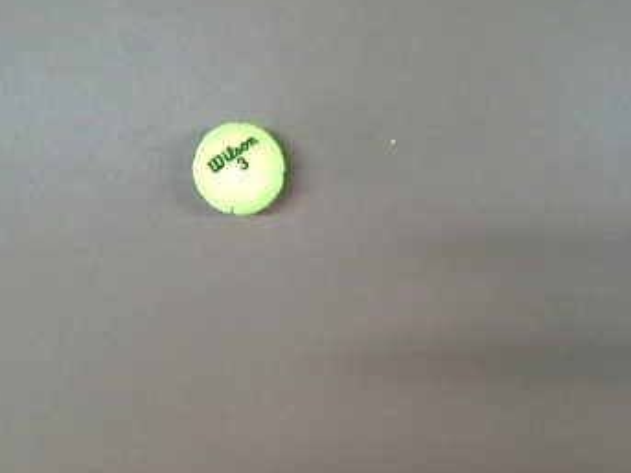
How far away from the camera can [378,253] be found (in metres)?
0.591

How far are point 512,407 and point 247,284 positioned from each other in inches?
9.89

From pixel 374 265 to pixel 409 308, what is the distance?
0.047m

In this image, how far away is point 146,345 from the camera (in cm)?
59.9

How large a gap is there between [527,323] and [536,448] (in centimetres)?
11.3

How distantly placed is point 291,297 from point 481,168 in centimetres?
18.6

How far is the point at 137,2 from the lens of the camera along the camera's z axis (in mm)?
573

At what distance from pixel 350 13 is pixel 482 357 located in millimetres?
298

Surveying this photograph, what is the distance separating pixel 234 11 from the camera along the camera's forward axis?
0.574 m

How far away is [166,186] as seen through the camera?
1.924ft

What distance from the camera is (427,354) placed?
1.966 ft

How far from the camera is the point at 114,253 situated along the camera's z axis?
591 mm

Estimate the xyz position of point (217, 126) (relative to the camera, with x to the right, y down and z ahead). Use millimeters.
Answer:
(-78, -86, 582)

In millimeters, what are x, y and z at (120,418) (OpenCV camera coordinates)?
(-170, 158, 605)

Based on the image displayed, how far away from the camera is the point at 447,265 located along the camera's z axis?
0.592 metres

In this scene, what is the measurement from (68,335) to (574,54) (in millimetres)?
470

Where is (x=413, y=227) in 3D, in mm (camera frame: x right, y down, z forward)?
(80, -6, 589)

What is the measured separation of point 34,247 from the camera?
1.939 ft
